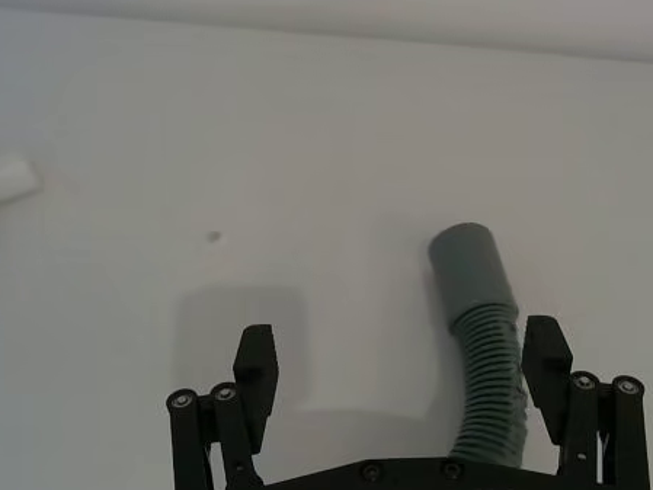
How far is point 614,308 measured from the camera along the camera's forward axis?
0.226 metres

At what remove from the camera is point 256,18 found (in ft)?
1.162

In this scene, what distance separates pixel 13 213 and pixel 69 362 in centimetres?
8.2

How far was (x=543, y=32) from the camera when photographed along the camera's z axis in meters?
0.329

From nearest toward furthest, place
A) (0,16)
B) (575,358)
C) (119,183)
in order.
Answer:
(575,358) < (119,183) < (0,16)

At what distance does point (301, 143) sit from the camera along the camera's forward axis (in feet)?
0.938

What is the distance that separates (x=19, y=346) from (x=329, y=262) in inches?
4.84

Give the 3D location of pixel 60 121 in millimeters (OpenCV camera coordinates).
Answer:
(-131, -61, 298)

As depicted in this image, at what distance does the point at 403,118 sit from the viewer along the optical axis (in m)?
0.295

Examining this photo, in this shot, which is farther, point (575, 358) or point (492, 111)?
point (492, 111)

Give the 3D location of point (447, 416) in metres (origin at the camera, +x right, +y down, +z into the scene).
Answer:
(0.044, 0.063, 0.203)

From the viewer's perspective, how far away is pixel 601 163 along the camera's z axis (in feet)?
0.900

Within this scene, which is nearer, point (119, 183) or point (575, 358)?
point (575, 358)

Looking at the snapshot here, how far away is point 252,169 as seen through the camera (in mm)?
277

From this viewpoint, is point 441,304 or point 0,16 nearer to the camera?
point 441,304

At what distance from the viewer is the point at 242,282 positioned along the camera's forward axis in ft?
0.784

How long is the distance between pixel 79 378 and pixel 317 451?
0.304ft

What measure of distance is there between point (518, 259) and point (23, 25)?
304 mm

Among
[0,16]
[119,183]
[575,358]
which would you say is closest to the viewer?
[575,358]

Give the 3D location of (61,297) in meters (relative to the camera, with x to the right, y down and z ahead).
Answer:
(-0.106, 0.021, 0.238)

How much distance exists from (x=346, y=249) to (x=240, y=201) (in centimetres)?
5.5

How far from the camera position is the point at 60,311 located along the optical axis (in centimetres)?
23.3

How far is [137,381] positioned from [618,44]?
315 millimetres
